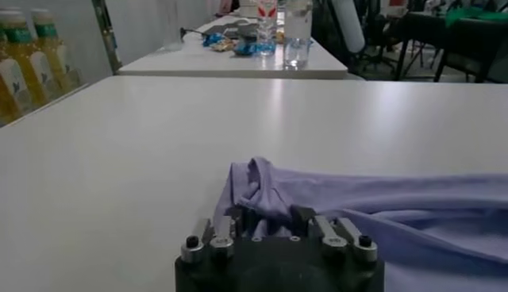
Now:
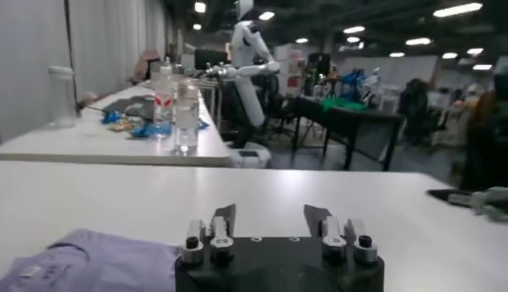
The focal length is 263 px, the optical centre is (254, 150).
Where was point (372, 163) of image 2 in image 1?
hidden
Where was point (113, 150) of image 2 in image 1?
[222, 66]
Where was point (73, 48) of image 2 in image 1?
out of view
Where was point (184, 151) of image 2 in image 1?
[295, 66]
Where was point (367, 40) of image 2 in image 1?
out of view
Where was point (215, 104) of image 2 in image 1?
hidden
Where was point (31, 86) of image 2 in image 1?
[136, 25]
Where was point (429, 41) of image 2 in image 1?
out of view
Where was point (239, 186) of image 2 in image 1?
[371, 98]
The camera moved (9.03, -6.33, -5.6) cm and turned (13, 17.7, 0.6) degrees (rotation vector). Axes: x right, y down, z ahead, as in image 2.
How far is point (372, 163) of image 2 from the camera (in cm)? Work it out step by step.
In image 1: hidden, so can't triangulate
Depth ≈ 337.2 cm
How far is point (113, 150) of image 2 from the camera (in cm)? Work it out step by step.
In image 1: (222, 66)
Lens distortion: small
With the camera's turn undone = (222, 66) rotated by (-13, -17.7, -0.6) degrees = (136, 125)
Shift in y = 125 − 150 = -25 px
Pixels from centre = 125 − 150 = -25 px
Depth = (focal length × move down − pixels from centre × move ahead) / shift = (263 × (-6.33) − (-25) × (-5.6)) / (-25) = (-1664.79 − 140) / (-25) = -1804.79 / (-25) = 72.2 cm
